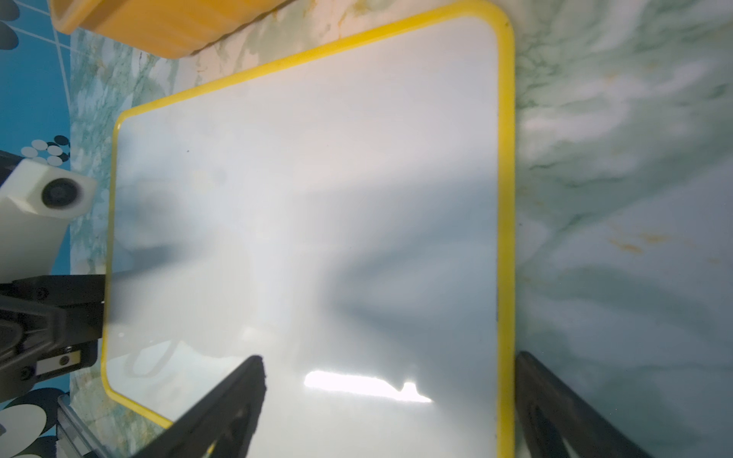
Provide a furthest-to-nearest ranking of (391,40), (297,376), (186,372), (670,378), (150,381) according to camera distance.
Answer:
(150,381) > (186,372) > (297,376) > (391,40) > (670,378)

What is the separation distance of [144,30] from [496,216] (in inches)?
9.51

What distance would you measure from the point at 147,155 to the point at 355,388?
260mm

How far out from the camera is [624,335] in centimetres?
8.3

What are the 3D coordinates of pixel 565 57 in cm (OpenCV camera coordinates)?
(6.8, -5.7, 9.3)

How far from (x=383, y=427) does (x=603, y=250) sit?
11.7 centimetres

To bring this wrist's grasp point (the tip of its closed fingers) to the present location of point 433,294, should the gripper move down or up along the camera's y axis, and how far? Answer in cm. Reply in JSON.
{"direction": "up", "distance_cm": 2.2}

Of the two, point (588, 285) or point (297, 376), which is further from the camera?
point (297, 376)

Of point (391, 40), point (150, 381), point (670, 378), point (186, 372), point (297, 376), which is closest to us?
point (670, 378)

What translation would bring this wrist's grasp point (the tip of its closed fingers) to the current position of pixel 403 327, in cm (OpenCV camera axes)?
(1.1, -0.6, 2.4)

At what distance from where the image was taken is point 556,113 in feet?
0.31

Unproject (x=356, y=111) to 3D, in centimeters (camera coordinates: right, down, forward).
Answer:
(-1.1, -5.4, 13.1)

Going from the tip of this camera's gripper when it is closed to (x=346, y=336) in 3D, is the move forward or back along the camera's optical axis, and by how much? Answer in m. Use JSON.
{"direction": "forward", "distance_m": 0.038}

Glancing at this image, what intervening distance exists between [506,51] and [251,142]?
0.15 meters

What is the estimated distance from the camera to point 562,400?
0.07 m

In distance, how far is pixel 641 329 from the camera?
0.08 meters

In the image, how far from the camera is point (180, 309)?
192 mm

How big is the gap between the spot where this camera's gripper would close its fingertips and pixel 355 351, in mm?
39

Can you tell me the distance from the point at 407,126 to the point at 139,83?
29.9 cm

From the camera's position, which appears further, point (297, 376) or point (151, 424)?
point (151, 424)

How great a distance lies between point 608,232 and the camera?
0.09 m

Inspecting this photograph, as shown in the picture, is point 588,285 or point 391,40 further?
point 391,40

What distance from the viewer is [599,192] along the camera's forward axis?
87 millimetres

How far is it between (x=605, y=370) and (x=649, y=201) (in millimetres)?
54

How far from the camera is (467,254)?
106 millimetres

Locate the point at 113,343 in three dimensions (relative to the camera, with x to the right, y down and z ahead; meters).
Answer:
(-0.268, 0.112, 0.259)

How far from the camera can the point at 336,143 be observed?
0.445 ft
